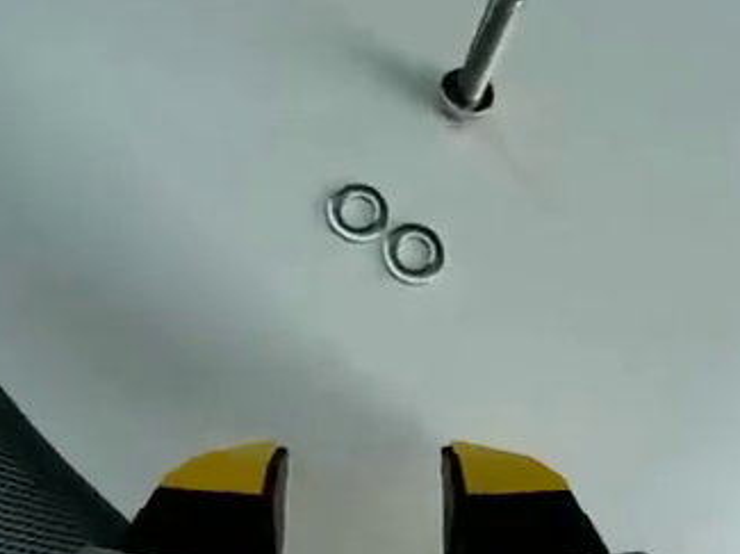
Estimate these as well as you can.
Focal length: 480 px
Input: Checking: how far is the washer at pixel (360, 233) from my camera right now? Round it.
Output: ~15 cm
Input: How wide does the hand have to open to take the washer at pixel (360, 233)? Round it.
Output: ~2 cm
